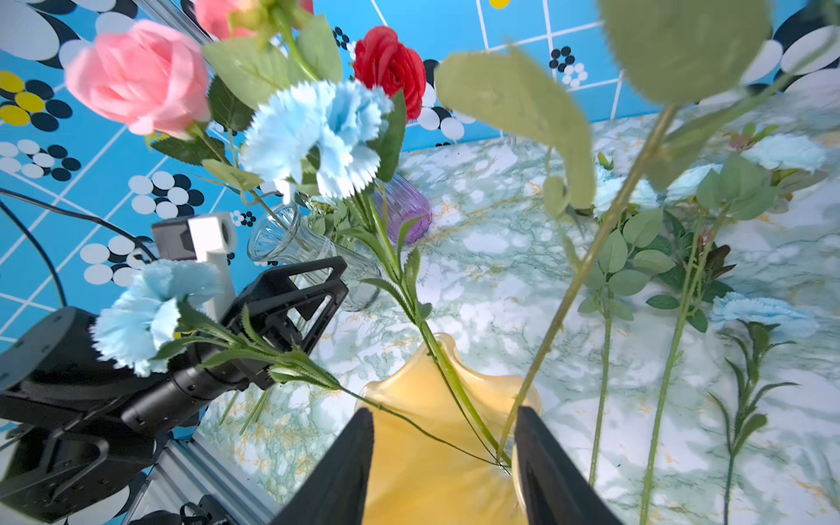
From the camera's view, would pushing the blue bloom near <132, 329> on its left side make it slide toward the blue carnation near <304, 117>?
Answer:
Yes
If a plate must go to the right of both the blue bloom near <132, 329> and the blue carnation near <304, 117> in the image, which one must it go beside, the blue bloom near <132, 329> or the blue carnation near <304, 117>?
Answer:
The blue carnation
